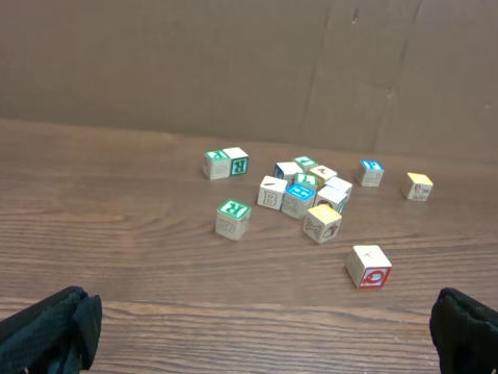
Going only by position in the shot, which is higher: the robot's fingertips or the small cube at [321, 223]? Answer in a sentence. The small cube at [321, 223] is higher in the shot.
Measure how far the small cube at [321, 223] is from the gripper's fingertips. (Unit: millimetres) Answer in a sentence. From the end effector fingertips to the small cube at [321, 223] it is 295 mm.
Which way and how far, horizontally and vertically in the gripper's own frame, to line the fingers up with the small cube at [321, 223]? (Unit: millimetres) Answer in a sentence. The alignment correction needed for the small cube at [321, 223] in the tool frame is 77 mm to the right and 132 mm down.
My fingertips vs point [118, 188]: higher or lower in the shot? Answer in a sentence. The fingertips are lower in the shot.
